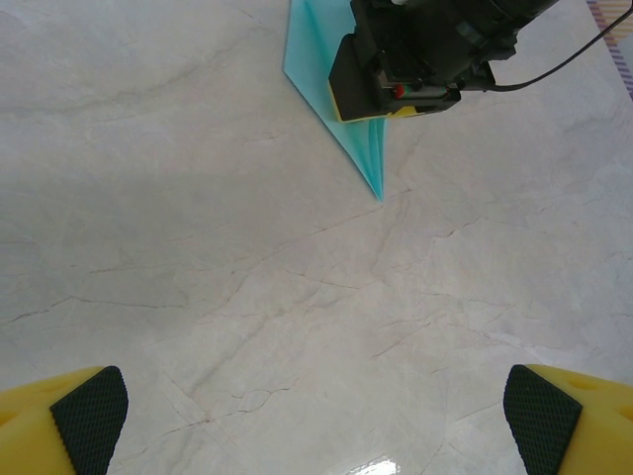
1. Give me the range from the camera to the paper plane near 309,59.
33 centimetres
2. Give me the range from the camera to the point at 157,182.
25 centimetres
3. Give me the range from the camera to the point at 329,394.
26 centimetres
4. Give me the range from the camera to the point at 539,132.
45 centimetres
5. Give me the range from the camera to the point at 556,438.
8 centimetres
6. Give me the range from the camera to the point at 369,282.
29 centimetres
